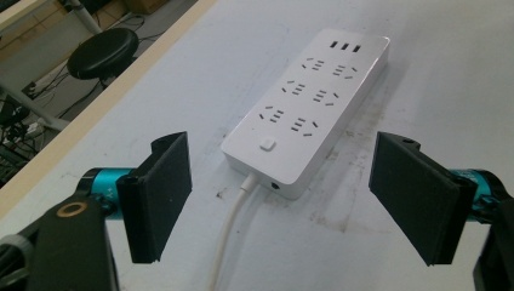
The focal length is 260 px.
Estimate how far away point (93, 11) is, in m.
2.205
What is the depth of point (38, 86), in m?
2.044
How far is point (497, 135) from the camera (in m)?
0.230
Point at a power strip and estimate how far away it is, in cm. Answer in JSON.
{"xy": [279, 143], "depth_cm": 24.4}
